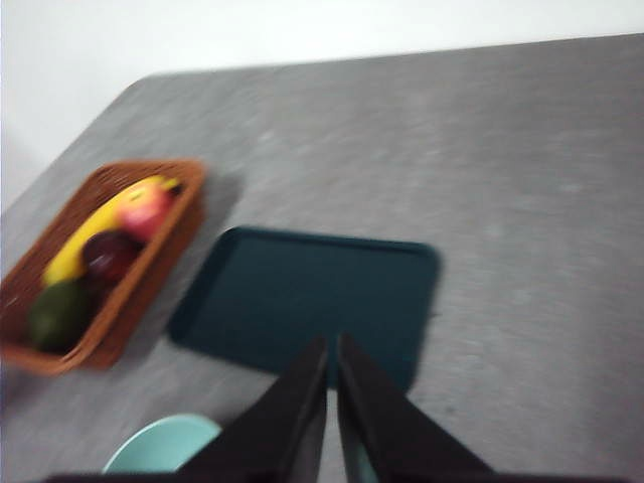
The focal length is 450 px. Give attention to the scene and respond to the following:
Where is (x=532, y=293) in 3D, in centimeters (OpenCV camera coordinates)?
(17.6, 4.6, 39.7)

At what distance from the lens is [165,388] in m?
0.44

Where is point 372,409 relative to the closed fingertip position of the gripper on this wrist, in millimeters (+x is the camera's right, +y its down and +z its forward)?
(7, 1, -41)

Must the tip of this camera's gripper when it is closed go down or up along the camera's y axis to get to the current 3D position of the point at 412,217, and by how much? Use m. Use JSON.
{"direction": "up", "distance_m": 0.054}

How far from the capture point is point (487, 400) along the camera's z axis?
0.35 m

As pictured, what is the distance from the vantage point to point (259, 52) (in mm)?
820

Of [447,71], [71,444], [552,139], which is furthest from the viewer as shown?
[447,71]

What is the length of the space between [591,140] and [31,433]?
65.4cm

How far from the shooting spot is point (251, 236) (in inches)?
21.37

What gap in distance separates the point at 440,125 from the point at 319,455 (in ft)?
1.74

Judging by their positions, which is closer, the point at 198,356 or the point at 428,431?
the point at 428,431

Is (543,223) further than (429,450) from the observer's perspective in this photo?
Yes

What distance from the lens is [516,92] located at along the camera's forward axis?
0.58 meters

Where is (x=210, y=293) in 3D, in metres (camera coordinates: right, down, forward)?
(-0.132, 0.059, 0.504)

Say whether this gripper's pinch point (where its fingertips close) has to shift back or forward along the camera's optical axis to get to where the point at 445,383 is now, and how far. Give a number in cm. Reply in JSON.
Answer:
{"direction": "forward", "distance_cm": 24.5}

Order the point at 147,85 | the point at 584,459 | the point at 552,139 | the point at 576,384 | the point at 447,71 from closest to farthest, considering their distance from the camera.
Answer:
the point at 584,459 → the point at 576,384 → the point at 552,139 → the point at 447,71 → the point at 147,85

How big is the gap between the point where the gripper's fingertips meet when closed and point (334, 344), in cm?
30.1

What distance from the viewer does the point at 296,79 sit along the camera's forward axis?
0.77 meters

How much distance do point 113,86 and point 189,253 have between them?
2.193ft

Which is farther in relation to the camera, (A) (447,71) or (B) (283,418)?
(A) (447,71)

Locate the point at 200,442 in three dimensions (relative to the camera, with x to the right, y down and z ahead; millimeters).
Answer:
(-103, 161, 363)

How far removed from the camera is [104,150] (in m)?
0.80

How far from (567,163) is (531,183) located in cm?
4.4

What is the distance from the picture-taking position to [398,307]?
1.383 feet

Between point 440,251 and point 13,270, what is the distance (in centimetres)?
49.3

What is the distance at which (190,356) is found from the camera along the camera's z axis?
459mm

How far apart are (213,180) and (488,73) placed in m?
0.41
